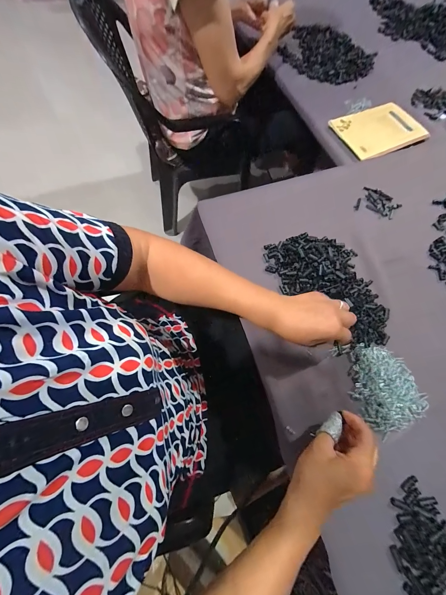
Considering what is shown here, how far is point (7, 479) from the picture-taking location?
5.95 inches

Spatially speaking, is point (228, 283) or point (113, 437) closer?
point (113, 437)

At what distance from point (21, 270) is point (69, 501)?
0.175m

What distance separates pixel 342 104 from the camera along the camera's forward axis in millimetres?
667

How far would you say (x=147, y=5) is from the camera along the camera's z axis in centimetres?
50.4

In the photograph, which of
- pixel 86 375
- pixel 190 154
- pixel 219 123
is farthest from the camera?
pixel 190 154

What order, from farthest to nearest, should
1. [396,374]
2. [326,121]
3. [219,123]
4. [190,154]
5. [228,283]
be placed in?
[190,154] → [219,123] → [326,121] → [396,374] → [228,283]

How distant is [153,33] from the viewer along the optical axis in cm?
54.2

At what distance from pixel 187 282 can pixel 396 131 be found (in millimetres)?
679

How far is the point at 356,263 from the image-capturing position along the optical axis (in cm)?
47.1

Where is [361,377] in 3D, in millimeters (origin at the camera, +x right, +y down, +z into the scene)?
(220, 126, 391)

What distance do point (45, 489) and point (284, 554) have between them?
0.823 ft

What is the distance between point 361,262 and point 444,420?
28.2 cm

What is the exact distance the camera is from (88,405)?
8.13 inches

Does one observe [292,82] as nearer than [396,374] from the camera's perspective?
No

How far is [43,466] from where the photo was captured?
170 mm

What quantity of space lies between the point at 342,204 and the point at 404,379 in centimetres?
35.1

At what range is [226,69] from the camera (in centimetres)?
60.7

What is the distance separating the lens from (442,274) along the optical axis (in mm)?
467

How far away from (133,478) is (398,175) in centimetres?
73.0

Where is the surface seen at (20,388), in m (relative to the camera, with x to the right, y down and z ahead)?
(-0.141, 0.063, 0.171)

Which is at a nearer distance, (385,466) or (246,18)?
(385,466)

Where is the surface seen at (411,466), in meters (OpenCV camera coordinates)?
(0.272, 0.244, 0.356)
